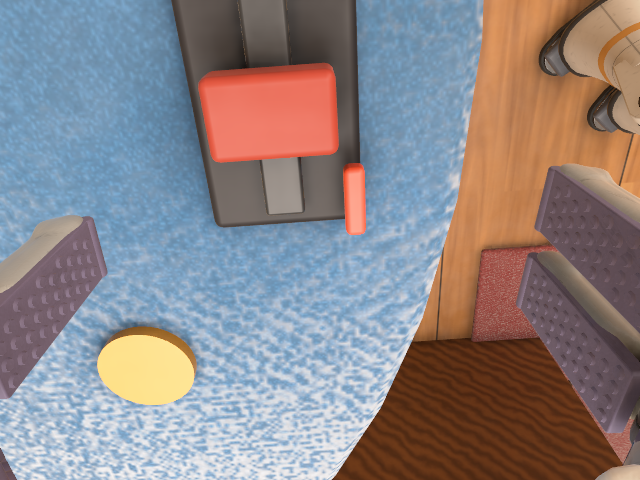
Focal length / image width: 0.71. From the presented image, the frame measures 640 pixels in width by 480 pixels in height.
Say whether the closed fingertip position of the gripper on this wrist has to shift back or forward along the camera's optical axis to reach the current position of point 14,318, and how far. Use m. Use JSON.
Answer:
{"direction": "back", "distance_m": 0.037}

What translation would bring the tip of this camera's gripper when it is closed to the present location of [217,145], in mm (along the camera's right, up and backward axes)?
(-42, 40, -65)

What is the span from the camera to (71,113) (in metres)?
0.223

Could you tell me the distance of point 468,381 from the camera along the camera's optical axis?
111.2cm

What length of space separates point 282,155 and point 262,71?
1.37 inches

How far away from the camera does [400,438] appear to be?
0.987 m

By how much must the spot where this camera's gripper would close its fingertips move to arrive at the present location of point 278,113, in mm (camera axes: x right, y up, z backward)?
(-16, 52, -59)

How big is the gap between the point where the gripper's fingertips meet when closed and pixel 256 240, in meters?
0.133

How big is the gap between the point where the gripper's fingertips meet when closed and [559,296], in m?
0.064

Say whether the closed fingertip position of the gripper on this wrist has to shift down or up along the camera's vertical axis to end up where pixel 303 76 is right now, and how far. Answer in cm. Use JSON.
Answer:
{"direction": "up", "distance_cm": 6.5}

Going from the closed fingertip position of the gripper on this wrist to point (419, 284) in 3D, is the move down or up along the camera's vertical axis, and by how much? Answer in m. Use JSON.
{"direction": "down", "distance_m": 0.026}

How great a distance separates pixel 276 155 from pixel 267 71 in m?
0.034

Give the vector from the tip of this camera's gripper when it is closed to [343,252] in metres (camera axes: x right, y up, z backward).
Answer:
(0.014, -0.007, -0.134)

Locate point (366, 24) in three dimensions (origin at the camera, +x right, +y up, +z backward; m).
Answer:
(0.021, 0.097, -0.207)

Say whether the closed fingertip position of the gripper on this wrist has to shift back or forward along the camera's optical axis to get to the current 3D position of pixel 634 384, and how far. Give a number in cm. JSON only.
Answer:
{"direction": "back", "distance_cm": 3.8}

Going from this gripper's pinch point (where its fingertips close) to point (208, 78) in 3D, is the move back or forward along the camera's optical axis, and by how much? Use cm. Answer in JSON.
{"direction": "forward", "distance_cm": 5.4}

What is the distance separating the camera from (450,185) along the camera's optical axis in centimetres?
24.8

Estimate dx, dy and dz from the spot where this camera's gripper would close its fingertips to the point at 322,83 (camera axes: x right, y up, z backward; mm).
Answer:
(2, 63, -54)

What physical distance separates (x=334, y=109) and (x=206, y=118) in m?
0.053

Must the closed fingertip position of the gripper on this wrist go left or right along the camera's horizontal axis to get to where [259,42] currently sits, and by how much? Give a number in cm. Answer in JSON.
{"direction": "left", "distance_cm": 2.5}
